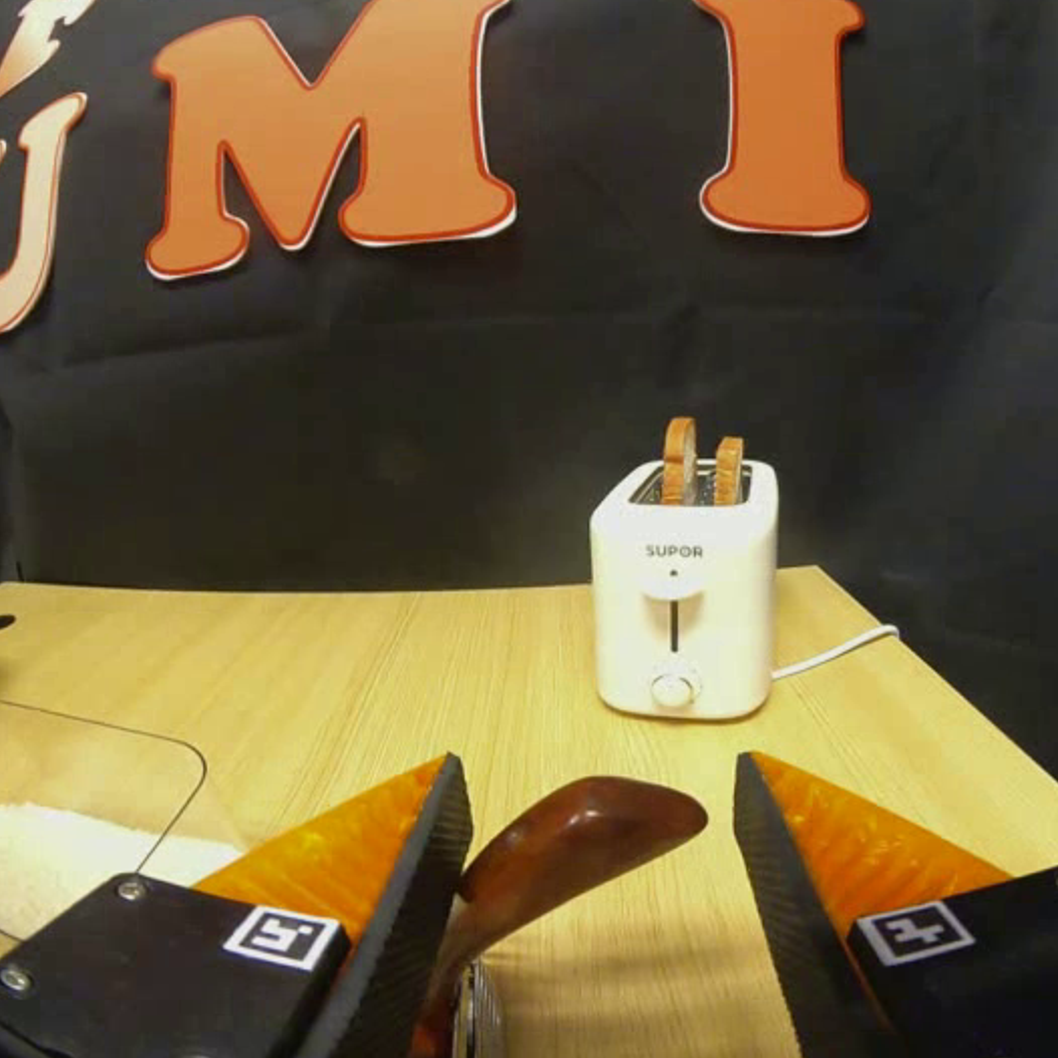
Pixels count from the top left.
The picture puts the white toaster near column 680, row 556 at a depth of 403 mm.
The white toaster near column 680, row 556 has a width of 120 mm.
